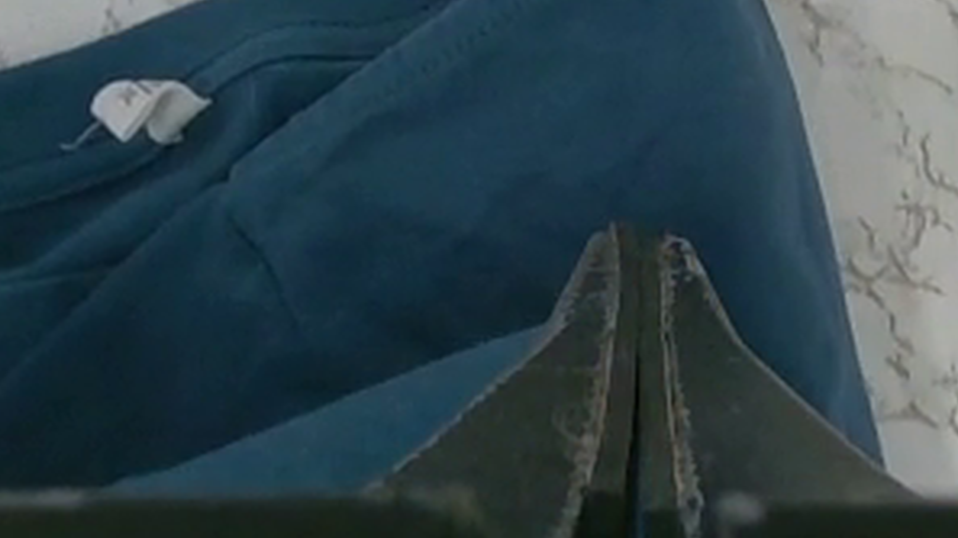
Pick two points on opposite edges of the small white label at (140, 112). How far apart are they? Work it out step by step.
Real size ≈ 1.9 cm
Endpoints: (95, 112), (198, 112)
Size in the image = 198 − 95 = 103 px
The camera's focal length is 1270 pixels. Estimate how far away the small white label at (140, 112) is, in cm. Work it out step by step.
Depth = focal length × real size / size in the image = 1270 × 1.9 / 103 = 23.4 cm
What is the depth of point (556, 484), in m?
0.08
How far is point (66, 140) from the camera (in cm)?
23.6
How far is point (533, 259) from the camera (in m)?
0.21
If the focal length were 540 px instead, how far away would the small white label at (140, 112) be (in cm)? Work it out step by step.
Depth = focal length × real size / size in the image = 540 × 1.9 / 103 = 10.0 cm
